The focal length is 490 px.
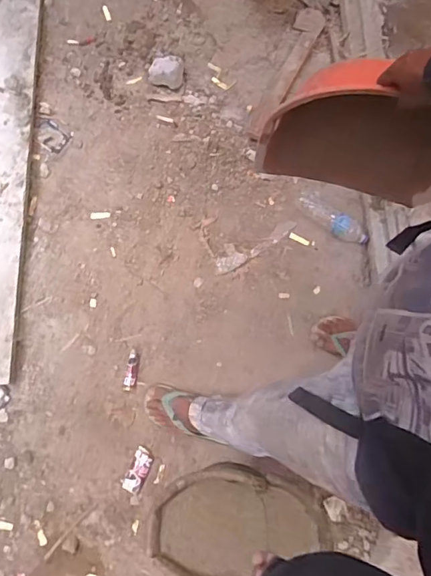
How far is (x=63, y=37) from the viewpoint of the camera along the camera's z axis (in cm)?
152.2

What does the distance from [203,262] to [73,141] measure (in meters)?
0.562

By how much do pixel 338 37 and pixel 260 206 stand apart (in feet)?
2.186

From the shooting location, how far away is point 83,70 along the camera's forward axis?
1523mm

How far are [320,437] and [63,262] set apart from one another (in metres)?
0.991

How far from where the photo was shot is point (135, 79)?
1.520 m

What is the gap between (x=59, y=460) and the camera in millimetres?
1355

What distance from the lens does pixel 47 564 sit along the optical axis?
4.323 ft

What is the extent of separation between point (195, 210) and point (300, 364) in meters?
0.539

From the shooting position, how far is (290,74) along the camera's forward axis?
1.574 m

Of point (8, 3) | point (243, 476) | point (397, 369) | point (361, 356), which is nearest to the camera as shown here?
point (397, 369)

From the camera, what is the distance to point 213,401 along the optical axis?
4.154 feet

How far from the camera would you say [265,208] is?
4.960ft

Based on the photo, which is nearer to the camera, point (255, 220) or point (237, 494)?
point (237, 494)

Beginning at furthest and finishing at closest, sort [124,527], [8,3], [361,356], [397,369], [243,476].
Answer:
[8,3]
[124,527]
[243,476]
[361,356]
[397,369]

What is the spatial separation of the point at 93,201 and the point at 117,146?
0.196 metres

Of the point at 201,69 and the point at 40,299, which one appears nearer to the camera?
the point at 40,299

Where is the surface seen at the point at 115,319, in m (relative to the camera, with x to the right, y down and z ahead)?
(-0.287, 0.081, 1.416)

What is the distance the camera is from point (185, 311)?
1.444m

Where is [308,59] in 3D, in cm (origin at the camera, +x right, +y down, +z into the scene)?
(31.0, -76.6, 157.7)

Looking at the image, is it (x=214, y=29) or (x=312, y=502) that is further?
(x=214, y=29)

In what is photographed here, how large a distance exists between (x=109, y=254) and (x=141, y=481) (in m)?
0.618

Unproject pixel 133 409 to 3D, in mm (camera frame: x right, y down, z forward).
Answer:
(-225, 319, 1383)
